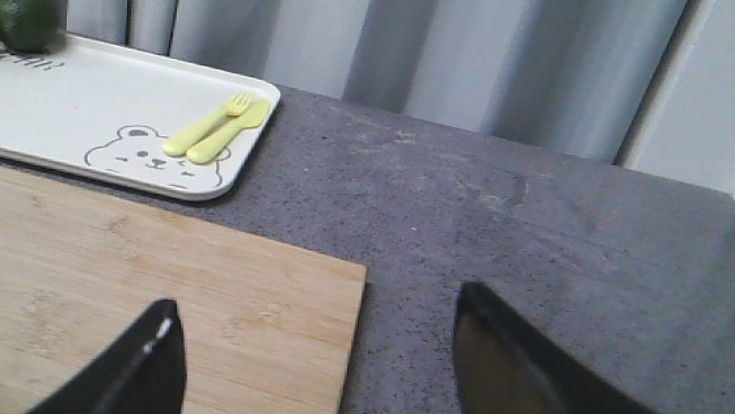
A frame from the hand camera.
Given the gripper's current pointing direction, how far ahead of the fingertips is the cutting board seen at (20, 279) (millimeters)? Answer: 229 mm.
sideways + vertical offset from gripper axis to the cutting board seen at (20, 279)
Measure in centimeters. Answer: Left by 17.3 cm, then down by 12.4 cm.
